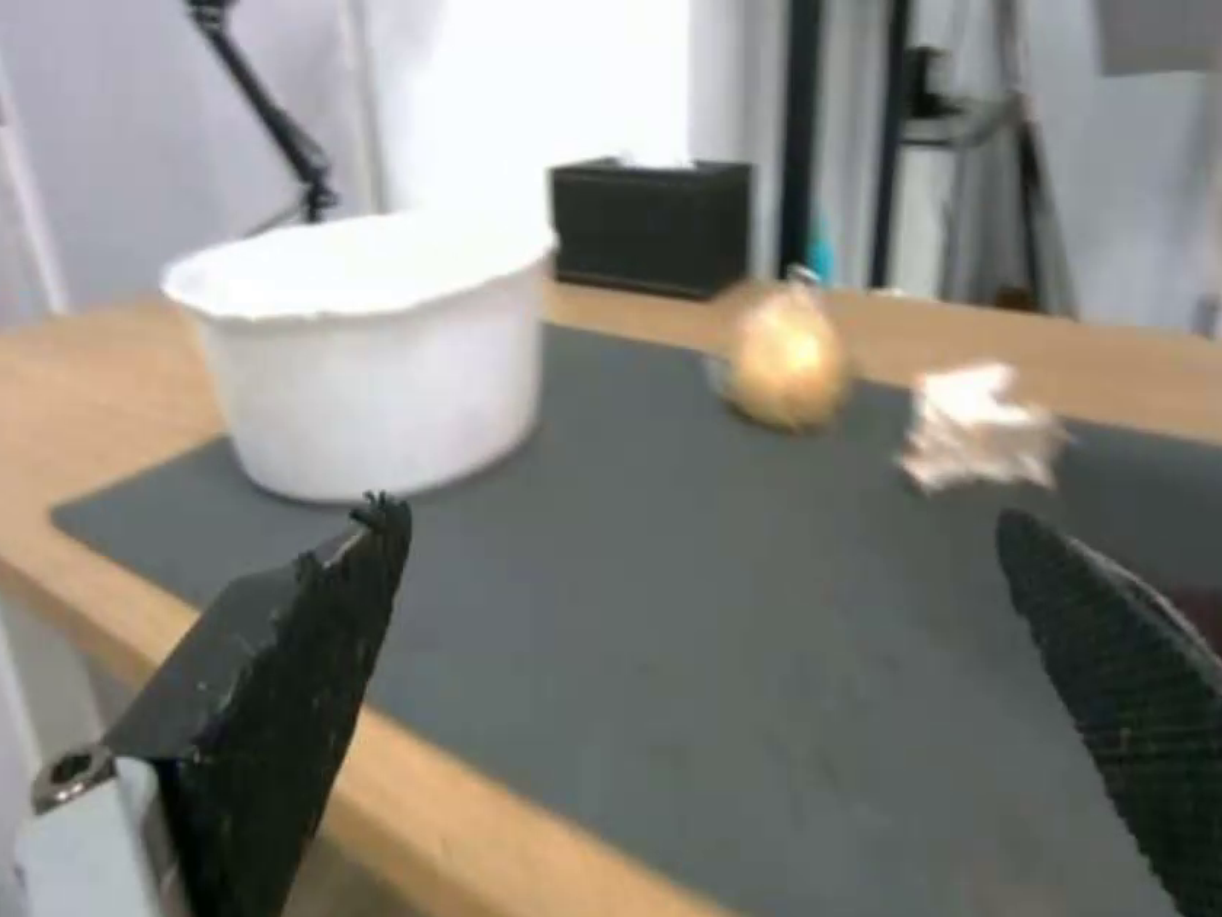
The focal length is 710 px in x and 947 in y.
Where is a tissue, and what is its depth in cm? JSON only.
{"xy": [976, 430], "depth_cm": 41.4}
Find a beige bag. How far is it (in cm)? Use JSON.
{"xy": [784, 363], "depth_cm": 45.7}
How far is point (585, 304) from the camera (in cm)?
75.8
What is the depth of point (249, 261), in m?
0.478
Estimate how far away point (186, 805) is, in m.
0.073
